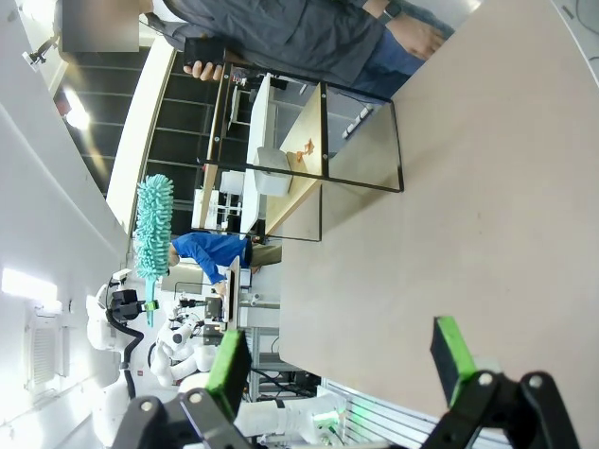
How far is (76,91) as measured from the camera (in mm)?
4760

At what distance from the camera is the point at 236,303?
2.273 m

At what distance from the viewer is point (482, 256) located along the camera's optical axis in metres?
0.412

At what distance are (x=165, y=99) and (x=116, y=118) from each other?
2.961 ft

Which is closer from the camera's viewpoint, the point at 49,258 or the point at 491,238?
the point at 491,238

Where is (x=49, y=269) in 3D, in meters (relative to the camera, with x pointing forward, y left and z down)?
(2.390, 2.128, 0.370)

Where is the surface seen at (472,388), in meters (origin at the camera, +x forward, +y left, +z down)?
(0.081, -0.049, 0.046)

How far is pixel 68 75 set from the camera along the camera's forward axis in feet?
15.588

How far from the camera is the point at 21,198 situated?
1.834 m

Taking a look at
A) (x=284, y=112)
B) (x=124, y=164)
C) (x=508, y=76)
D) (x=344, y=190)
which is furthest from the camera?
(x=124, y=164)

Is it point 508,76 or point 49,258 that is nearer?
point 508,76

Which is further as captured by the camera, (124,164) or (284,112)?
(124,164)

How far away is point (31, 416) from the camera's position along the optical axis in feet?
6.017

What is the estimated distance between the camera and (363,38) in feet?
2.287

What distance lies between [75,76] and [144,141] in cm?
198.6

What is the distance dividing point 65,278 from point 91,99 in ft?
11.732

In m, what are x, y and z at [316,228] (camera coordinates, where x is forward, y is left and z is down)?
(1.019, -0.050, 0.011)

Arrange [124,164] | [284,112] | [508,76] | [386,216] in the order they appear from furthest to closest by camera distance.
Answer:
[124,164], [284,112], [386,216], [508,76]

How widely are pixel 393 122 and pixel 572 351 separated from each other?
0.535 meters

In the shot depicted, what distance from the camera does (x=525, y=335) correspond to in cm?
32.0

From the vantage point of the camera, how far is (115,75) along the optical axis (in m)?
5.025

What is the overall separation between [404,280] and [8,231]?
7.868 ft

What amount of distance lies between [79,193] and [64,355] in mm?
1624
